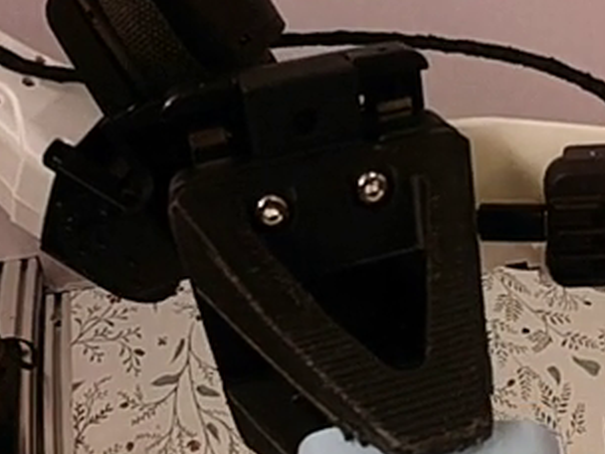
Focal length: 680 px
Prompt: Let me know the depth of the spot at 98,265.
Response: 27.3cm

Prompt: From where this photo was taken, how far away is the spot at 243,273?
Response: 12.1cm

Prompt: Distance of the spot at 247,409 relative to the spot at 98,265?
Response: 13.9cm

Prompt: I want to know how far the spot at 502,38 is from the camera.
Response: 67.6cm

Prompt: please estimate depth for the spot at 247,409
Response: 15.7cm

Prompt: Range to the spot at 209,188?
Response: 13.8cm

